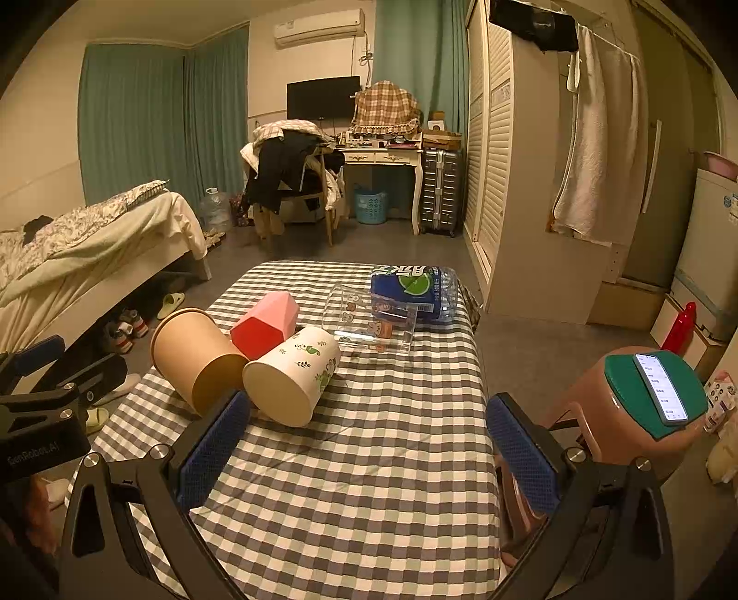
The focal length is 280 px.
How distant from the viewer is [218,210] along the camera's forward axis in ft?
7.740

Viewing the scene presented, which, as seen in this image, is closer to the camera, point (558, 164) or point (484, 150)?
point (558, 164)

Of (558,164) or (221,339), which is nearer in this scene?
(221,339)

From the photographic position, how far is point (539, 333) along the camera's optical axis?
116.3cm

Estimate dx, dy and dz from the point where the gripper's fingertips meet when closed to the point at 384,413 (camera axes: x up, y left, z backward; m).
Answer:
(-0.058, -0.014, -0.119)

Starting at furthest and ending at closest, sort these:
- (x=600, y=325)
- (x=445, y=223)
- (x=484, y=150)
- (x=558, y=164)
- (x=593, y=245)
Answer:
(x=445, y=223)
(x=484, y=150)
(x=600, y=325)
(x=593, y=245)
(x=558, y=164)

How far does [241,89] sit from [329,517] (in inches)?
140.58

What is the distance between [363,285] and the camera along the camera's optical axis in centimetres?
46.3

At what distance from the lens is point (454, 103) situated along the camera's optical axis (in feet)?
6.402

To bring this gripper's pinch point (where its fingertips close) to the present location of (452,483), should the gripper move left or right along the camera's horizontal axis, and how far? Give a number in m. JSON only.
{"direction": "right", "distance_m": 0.064}

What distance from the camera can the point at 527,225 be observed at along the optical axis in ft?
3.382

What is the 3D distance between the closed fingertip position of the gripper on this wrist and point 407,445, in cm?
12.2

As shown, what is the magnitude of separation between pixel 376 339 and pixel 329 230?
1759 millimetres

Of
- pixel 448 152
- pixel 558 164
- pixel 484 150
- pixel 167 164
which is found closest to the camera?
pixel 558 164

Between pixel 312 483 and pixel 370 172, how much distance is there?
8.629 ft

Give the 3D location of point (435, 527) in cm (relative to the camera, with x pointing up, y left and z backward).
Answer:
(-15.4, -4.7, -15.5)

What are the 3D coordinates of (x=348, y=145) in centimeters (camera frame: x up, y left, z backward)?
(138.4, 16.6, -211.0)

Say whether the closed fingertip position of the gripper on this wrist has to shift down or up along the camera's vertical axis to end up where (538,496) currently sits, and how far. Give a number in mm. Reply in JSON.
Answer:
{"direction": "down", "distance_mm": 20}

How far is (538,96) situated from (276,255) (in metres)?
1.825

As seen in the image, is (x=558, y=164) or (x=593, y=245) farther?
(x=593, y=245)

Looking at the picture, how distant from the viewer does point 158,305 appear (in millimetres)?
1347

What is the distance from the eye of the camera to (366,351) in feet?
1.069

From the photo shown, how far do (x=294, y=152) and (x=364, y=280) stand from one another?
129.4 centimetres

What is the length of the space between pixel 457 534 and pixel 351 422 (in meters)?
0.136

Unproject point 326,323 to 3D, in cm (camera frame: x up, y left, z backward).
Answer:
(-1.8, 5.6, -37.4)

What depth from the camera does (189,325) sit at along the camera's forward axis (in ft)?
0.774

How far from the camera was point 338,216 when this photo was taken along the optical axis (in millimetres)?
2222
